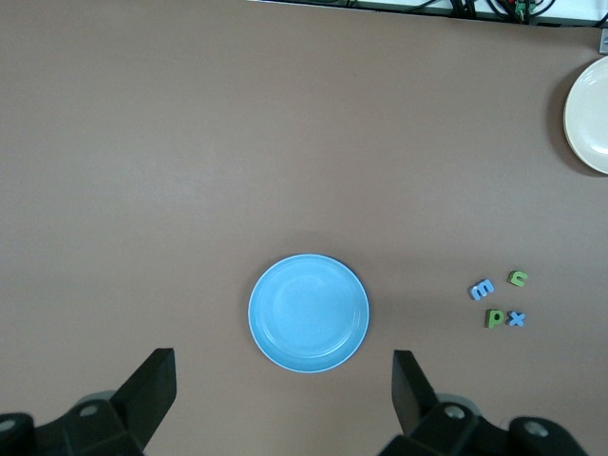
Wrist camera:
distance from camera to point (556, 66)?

roughly 24.4 in

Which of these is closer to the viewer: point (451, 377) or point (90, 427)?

point (90, 427)

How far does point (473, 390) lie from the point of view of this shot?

roughly 25.2 in

